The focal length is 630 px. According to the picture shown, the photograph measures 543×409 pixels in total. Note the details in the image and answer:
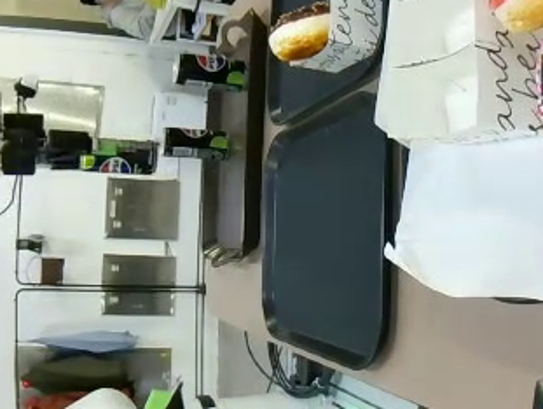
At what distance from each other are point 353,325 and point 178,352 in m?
3.991

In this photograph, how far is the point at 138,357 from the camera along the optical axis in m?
4.344

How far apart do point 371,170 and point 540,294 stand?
0.285 meters

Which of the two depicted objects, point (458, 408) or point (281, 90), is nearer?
point (458, 408)

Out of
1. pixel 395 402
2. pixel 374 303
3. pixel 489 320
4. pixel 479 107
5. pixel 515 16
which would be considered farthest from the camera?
pixel 395 402

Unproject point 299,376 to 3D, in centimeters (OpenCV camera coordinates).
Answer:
(4.5, 29.5, 106.0)

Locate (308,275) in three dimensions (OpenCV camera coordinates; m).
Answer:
(0.042, 0.081, 0.723)

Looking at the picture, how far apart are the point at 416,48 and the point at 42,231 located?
4.129m

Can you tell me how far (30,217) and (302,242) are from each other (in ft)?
12.540

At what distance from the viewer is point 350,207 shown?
627mm

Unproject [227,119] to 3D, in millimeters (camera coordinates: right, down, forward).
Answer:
(-77, -147, 1095)

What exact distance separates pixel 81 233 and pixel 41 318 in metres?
0.663

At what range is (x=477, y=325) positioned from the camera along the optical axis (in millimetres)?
425

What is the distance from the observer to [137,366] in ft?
14.236

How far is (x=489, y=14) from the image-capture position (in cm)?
35.1

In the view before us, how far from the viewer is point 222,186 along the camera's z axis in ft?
3.564

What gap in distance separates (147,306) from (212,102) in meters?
3.372

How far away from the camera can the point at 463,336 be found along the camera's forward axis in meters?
0.438

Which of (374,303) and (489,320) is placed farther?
(374,303)

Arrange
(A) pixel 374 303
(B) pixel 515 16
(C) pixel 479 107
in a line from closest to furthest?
(B) pixel 515 16 < (C) pixel 479 107 < (A) pixel 374 303

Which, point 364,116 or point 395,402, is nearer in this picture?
point 364,116

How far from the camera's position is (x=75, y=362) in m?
4.229

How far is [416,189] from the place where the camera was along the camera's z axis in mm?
465
